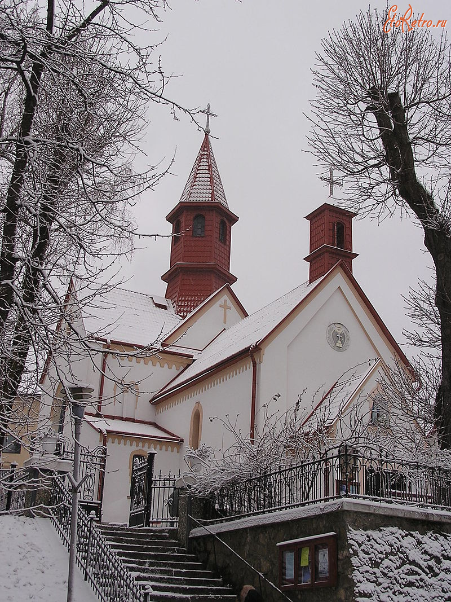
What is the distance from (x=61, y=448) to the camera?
1366 centimetres

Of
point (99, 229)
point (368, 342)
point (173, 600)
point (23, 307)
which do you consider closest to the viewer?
point (23, 307)

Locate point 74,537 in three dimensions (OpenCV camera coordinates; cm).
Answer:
(-211, 331, 976)

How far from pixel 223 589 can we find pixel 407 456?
3.76 meters

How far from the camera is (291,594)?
10211mm

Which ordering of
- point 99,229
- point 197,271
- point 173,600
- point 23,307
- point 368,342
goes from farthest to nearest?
point 197,271 > point 368,342 > point 173,600 > point 99,229 > point 23,307

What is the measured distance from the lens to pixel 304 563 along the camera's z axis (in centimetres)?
1004

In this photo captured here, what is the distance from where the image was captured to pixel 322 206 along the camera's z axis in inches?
862

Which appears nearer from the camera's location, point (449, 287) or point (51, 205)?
point (51, 205)

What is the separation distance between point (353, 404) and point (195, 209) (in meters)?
15.3

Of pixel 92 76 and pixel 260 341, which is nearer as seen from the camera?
pixel 92 76

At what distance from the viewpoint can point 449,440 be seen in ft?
38.2

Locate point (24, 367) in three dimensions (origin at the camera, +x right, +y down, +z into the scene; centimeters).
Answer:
(-211, 69, 732)

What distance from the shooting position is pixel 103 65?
7.19 m

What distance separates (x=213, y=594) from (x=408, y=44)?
10687mm

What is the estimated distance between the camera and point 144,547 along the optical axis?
12977 mm

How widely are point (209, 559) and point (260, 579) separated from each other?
1735mm

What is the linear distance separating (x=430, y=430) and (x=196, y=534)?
4.82 m

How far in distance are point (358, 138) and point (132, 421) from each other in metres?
13.6

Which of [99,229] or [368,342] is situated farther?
[368,342]

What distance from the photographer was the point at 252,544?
37.8 feet

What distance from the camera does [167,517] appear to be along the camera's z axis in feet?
56.5

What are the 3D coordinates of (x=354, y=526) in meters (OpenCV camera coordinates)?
(1.77, 3.09, 9.58)
